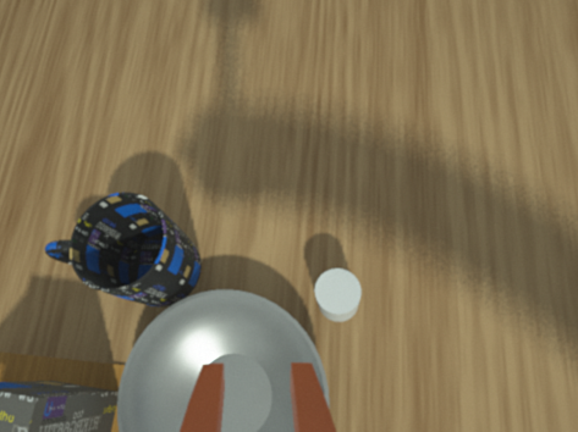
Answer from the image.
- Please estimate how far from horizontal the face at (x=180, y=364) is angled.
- around 29 degrees
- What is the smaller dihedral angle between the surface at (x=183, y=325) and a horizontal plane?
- around 45 degrees
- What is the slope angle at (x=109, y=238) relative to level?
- around 89 degrees
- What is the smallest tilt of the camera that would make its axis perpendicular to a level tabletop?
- around 20 degrees
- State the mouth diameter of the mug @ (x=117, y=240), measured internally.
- around 69 mm
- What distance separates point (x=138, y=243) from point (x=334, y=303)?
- around 186 mm
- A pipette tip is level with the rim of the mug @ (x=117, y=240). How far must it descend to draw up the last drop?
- around 86 mm
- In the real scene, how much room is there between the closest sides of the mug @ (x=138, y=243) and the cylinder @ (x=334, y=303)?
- around 102 mm
